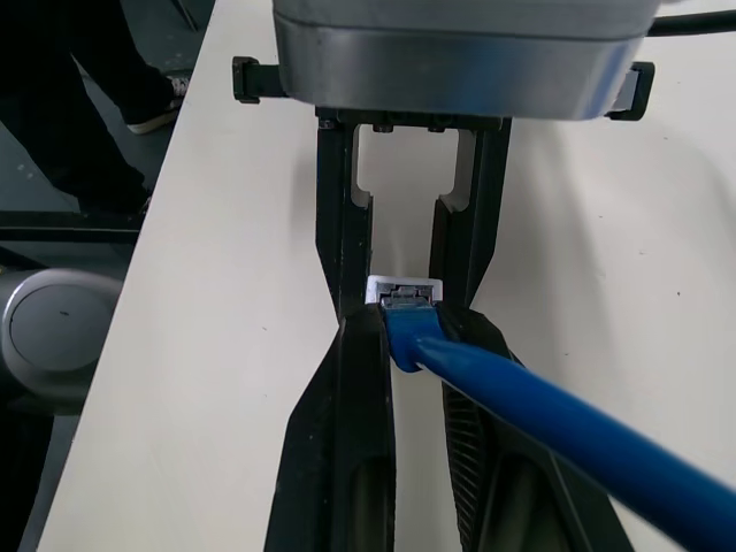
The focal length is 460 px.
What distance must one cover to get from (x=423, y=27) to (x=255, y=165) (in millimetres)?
133

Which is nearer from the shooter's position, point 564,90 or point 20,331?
point 564,90

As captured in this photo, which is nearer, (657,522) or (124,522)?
(657,522)

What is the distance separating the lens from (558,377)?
5.68 inches

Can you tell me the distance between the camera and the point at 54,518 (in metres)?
0.132

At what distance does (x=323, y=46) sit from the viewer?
64mm

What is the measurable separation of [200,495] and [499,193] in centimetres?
12.1

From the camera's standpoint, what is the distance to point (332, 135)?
0.362 ft

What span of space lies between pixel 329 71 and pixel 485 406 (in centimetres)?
5.3

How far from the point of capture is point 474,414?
0.218 ft

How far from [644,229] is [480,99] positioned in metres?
0.132

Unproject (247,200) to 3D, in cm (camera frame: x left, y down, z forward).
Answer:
(4.5, -3.0, 17.6)

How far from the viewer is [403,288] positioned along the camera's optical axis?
4.44 inches

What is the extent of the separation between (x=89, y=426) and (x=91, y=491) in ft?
0.064

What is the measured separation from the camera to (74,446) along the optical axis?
0.140 metres

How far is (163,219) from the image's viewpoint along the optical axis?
0.571 ft

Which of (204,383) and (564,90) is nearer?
(564,90)

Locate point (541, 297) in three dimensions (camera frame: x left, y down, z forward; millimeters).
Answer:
(-61, 7, 156)

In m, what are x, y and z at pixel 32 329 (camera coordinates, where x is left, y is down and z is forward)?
(0.205, 0.032, 0.280)

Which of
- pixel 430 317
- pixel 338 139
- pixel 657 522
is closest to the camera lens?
pixel 657 522

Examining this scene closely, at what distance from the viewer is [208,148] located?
0.615ft

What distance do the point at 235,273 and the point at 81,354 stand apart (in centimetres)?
18.8

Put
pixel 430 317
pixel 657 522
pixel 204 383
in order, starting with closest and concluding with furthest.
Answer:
pixel 657 522
pixel 430 317
pixel 204 383
